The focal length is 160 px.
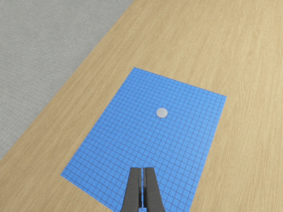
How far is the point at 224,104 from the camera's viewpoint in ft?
1.11

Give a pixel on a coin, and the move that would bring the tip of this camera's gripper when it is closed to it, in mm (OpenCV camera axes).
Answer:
(161,112), offset (43, -29, 244)

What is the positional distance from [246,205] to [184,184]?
96 mm

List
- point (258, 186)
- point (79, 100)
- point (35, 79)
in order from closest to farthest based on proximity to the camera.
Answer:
1. point (258, 186)
2. point (79, 100)
3. point (35, 79)

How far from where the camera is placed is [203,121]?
32.6cm

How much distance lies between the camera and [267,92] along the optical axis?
1.118ft

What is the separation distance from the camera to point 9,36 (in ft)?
6.77

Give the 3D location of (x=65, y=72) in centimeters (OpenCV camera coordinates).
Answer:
(-76.5, -33.9, 161.6)

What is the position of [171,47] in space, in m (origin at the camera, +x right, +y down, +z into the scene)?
(0.082, -0.161, 0.441)

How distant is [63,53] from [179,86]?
1.76 m

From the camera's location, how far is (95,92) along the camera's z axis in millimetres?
396

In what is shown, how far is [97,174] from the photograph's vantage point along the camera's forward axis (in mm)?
298

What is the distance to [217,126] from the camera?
1.040 feet

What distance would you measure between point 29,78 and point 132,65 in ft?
5.45

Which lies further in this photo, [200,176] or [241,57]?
[241,57]

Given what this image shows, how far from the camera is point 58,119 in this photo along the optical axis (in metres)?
0.37

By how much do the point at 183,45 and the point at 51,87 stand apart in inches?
58.25

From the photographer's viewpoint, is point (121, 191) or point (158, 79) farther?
point (158, 79)
